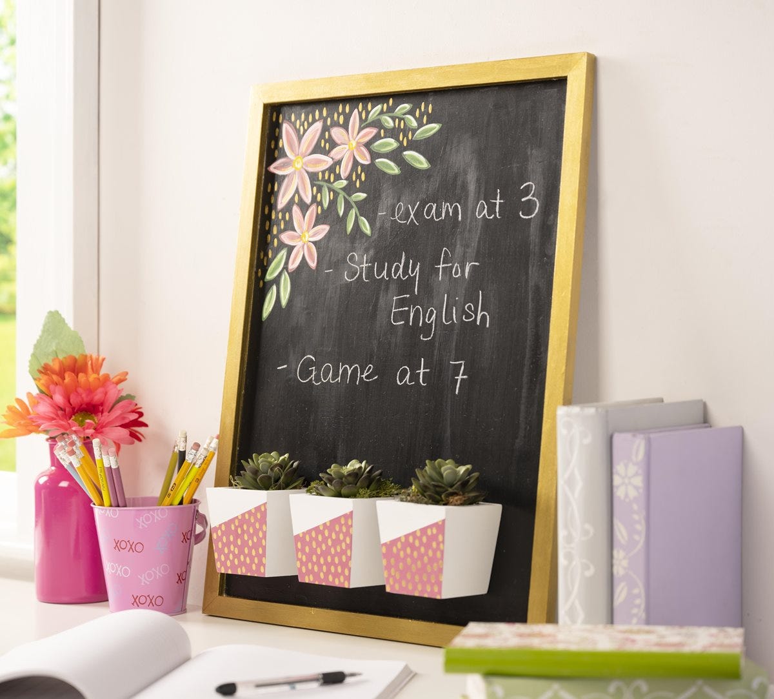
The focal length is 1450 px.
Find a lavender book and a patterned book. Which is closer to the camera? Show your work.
Lavender book: pixel (677, 526), depth ~ 143.2 cm
Patterned book: pixel (596, 649), depth ~ 122.8 cm
Compare the depths: 122.8 < 143.2
Answer: patterned book
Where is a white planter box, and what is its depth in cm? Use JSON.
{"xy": [438, 548], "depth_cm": 159.8}
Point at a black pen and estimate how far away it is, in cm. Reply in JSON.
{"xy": [285, 683], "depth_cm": 144.4}
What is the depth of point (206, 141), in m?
1.971
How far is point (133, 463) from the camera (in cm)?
203.2
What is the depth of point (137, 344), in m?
2.027
